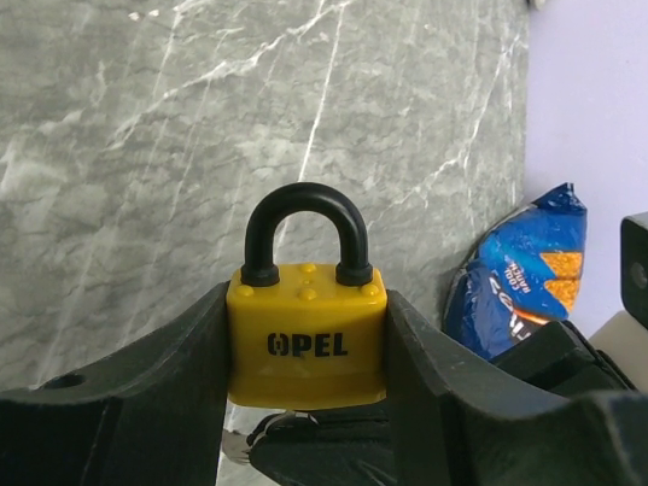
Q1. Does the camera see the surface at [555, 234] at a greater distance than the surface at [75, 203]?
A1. Yep.

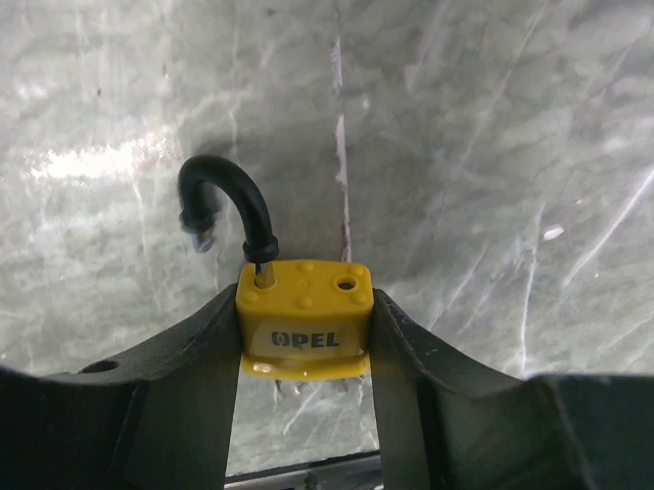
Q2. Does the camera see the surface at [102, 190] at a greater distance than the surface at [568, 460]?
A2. Yep.

